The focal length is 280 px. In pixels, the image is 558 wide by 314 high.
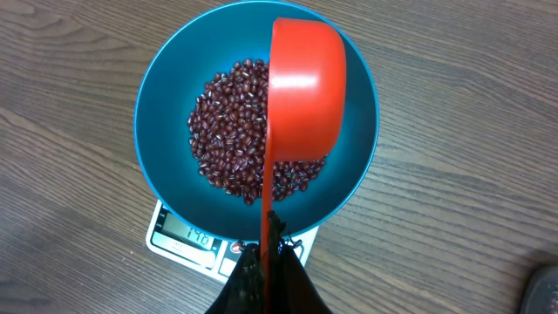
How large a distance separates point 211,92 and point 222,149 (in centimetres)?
5.1

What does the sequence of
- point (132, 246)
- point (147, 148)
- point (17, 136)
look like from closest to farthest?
point (147, 148) < point (132, 246) < point (17, 136)

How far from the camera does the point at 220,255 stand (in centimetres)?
26.6

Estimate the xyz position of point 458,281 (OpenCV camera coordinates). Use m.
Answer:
(0.169, 0.117, 0.261)

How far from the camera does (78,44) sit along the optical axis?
323 mm

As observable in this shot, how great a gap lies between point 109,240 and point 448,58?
39.6 cm

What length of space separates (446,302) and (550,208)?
13.0 centimetres

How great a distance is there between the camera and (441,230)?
10.51 inches

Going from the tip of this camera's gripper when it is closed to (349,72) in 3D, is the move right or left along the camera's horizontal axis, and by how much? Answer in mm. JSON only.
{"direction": "right", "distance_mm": 53}

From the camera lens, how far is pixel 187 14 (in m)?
0.316

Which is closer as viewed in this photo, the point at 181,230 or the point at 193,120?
the point at 193,120

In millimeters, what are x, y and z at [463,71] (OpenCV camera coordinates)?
(188, -84, 282)

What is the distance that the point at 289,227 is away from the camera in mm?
191

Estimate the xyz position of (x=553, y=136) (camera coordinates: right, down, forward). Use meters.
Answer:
(0.264, -0.018, 0.268)

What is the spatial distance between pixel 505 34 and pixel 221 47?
283 millimetres

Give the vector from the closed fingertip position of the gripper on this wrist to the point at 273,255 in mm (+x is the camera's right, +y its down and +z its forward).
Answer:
(-1, -6, -14)

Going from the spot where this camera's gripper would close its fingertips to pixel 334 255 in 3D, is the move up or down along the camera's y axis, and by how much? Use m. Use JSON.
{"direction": "down", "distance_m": 0.062}

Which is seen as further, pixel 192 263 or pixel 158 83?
pixel 192 263

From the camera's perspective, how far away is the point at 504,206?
0.264m

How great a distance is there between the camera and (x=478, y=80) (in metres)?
0.280

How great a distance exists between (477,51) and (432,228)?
184 mm

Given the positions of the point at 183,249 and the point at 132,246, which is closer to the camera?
the point at 183,249

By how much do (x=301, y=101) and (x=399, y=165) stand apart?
8.24 inches

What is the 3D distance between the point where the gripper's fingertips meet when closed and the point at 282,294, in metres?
0.028

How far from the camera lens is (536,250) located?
0.258 meters

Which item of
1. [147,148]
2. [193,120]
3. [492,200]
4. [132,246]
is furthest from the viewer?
[132,246]

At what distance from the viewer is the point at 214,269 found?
0.874 ft
